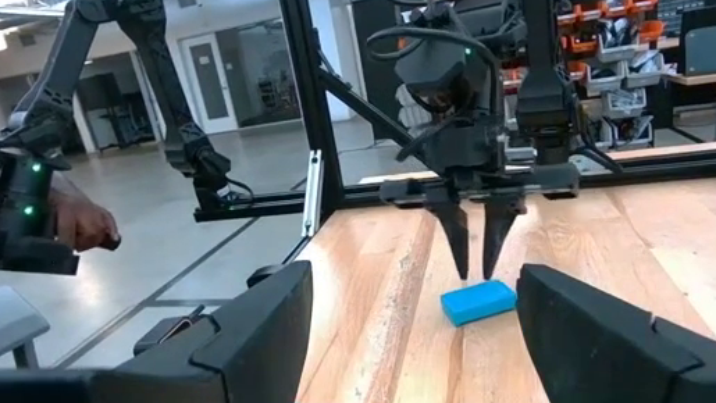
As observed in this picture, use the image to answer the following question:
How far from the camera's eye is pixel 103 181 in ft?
18.031

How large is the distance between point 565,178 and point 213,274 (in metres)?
2.530

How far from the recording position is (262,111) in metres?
5.170

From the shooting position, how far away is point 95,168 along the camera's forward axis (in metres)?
5.257

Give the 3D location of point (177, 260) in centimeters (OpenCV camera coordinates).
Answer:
(-117.6, 38.6, 295.0)

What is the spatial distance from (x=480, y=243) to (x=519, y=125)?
0.733ft

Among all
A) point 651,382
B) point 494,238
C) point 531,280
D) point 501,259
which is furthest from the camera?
point 501,259

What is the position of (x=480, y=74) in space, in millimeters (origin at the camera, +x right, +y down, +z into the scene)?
(103, -107, 374)

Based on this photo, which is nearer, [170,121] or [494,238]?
[494,238]

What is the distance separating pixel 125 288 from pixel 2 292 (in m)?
2.023

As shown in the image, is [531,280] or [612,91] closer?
[531,280]

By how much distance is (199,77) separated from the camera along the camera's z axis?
5.075 metres

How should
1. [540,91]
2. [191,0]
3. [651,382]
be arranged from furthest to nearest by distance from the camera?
[191,0] > [540,91] > [651,382]

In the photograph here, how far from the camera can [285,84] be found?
199.66 inches

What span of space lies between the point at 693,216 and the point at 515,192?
0.934ft

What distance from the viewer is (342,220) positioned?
0.712 metres

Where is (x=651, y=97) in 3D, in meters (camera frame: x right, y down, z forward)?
(1.307, -0.461, 1.949)

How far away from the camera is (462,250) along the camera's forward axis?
1.360ft

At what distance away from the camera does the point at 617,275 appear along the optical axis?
424mm

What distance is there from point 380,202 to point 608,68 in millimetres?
1723

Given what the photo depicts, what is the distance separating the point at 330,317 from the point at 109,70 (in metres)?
5.392

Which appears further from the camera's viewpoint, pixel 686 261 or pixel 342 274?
pixel 342 274

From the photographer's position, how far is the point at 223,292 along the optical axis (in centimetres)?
241.2
